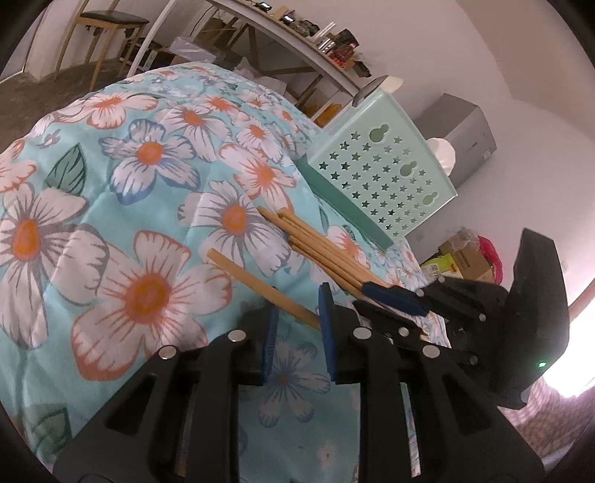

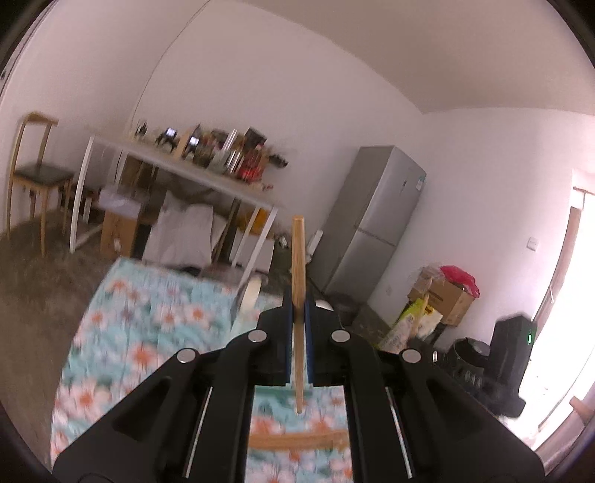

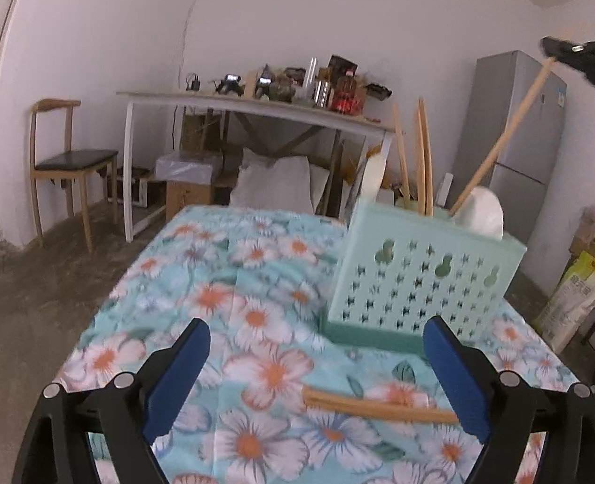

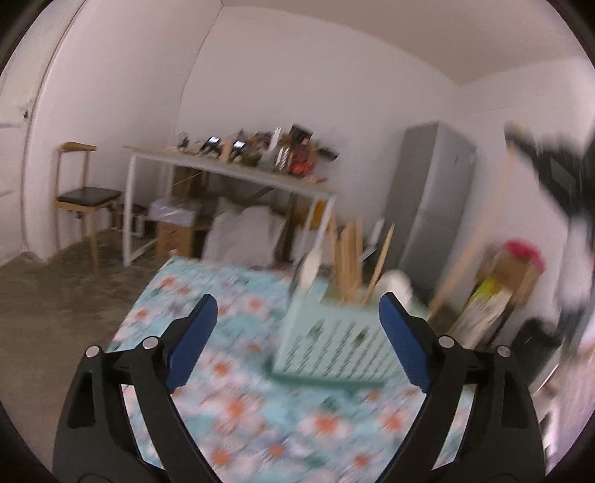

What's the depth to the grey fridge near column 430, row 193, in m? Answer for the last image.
About 1.775 meters.
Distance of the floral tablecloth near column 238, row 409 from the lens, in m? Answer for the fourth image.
It's about 0.191 meters away.
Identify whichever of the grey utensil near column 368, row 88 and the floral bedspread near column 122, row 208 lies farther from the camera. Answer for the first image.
Probably the grey utensil.
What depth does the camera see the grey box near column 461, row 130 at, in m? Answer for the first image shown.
Somewhere near 1.503 meters.
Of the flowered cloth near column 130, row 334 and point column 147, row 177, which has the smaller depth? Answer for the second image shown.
The flowered cloth near column 130, row 334 sits closer.
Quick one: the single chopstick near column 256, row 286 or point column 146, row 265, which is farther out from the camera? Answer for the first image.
The single chopstick near column 256, row 286 lies farther out.
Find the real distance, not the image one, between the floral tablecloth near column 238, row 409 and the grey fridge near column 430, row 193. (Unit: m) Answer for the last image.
Roughly 2.096 meters.
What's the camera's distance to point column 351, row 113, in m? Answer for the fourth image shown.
2.107 meters or so.
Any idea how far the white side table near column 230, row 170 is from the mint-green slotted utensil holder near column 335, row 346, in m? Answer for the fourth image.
Estimated: 0.955 meters.
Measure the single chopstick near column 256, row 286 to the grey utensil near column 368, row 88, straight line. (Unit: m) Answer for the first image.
Approximately 0.246 meters.
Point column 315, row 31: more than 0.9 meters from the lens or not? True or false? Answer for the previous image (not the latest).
True.
